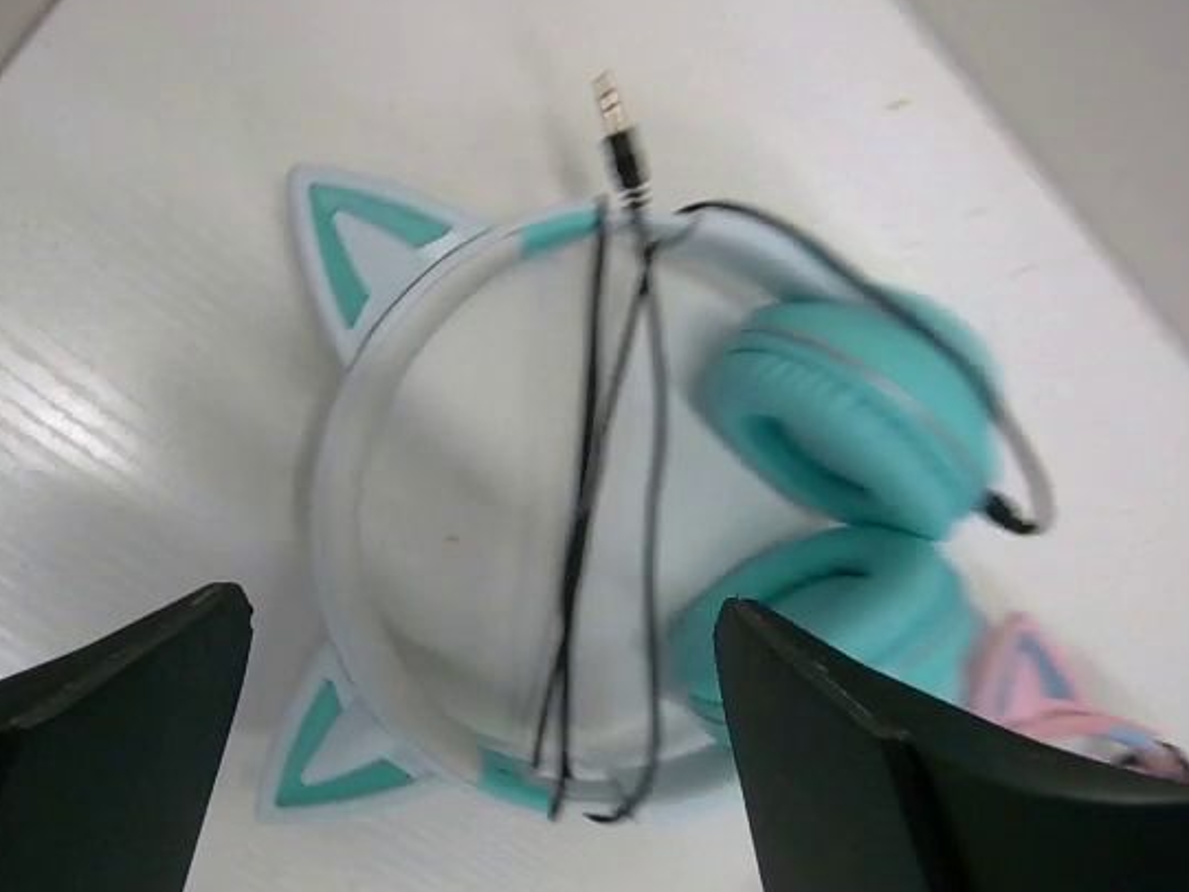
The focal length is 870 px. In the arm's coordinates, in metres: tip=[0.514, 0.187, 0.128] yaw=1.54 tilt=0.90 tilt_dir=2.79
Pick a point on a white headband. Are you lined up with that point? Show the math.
White headband: at (348, 440)
Going straight down, the gripper lands at: (347, 552)
Gap right in the image ≈ 0.000 m
Gap up in the image ≈ 0.033 m
Image right, in the arm's axes = (cos(yaw), sin(yaw)) = (cos(1.54), sin(1.54)) = (0.031, 1.000)
Image up, in the arm's axes = (-sin(yaw), cos(yaw)) = (-1.000, 0.031)
Move = gap right × image right + gap up × image up = 0.000 × (0.031, 1.000) + 0.033 × (-1.000, 0.031) = (-0.033, 0.001) m
Target = tip + move = (0.514, 0.187) + (-0.033, 0.001) = (0.481, 0.188) m
Distance to move = √((-0.033)² + 0.001²) = 0.033 m
Lined up (within 0.02 m)? 0.033 ≥ 0.02, so no
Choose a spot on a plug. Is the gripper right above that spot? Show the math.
Plug: at (620, 132)
Going straight down, the gripper lands at: (347, 552)
Gap right in the image ≈ 0.084 m
Gap up in the image ≈ 0.132 m
Image right, in the arm's axes = (cos(yaw), sin(yaw)) = (cos(1.54), sin(1.54)) = (0.031, 1.000)
Image up, in the arm's axes = (-sin(yaw), cos(yaw)) = (-1.000, 0.031)
Move = gap right × image right + gap up × image up = 0.084 × (0.031, 1.000) + 0.132 × (-1.000, 0.031) = (-0.129, 0.088) m
Target = tip + move = (0.514, 0.187) + (-0.129, 0.088) = (0.385, 0.275) m
Distance to move = √((-0.129)² + 0.088²) = 0.156 m
Lined up (within 0.02 m)? 0.156 ≥ 0.02, so no
